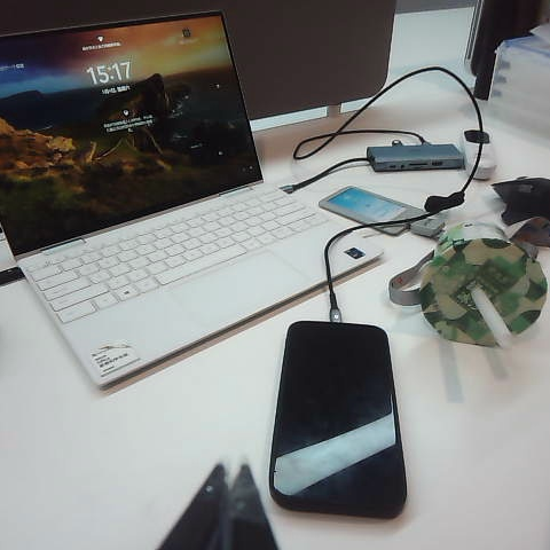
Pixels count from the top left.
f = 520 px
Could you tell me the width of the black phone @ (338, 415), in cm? That'd be about 8 cm.
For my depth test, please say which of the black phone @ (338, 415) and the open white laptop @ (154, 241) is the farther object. The farther one is the open white laptop.
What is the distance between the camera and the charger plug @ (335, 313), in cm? Its depth is about 44 cm.
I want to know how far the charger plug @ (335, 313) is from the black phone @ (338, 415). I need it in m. It comes to 0.11 m.
